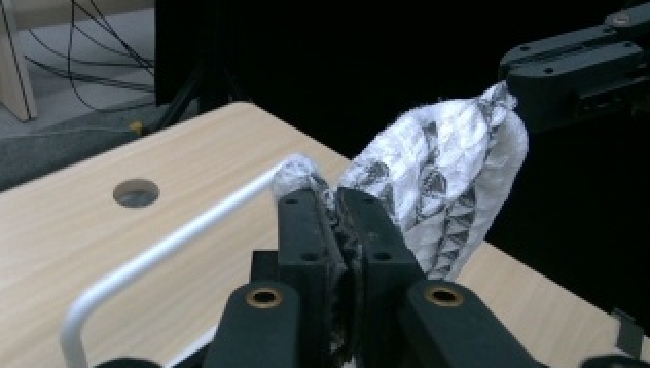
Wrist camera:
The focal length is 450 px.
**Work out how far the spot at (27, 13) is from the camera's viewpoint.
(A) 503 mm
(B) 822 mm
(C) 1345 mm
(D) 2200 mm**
C

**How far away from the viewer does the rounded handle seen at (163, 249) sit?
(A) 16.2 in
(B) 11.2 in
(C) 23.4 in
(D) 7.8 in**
A

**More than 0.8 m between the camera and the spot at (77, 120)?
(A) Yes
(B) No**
A

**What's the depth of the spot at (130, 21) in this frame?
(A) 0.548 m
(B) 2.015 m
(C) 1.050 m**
B

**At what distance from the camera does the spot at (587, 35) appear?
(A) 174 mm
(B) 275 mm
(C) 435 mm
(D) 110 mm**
A

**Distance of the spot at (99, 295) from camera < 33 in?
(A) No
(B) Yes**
B

